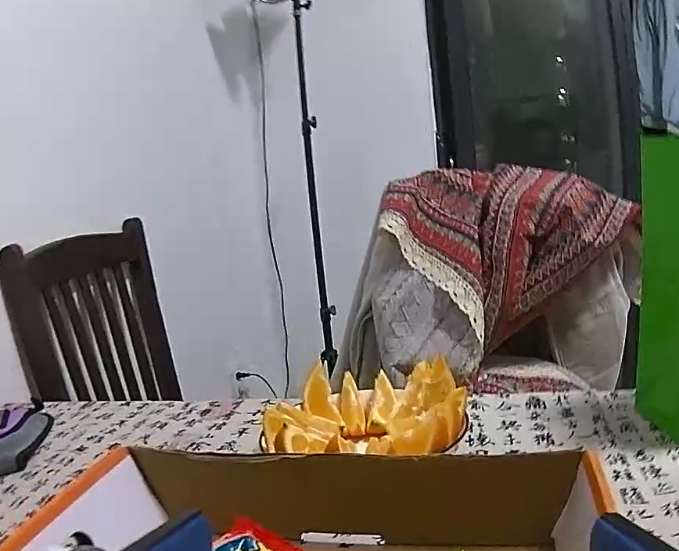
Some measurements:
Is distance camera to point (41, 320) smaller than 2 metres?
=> yes
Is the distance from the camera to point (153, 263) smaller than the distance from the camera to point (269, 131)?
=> yes
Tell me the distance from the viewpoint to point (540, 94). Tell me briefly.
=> The depth of point (540, 94) is 1.88 metres.
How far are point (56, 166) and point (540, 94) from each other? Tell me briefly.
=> In the real scene, point (56, 166) and point (540, 94) are separated by 1.55 metres, point to point.
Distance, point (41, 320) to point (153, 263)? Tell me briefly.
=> The Euclidean distance from point (41, 320) to point (153, 263) measures 0.47 metres.
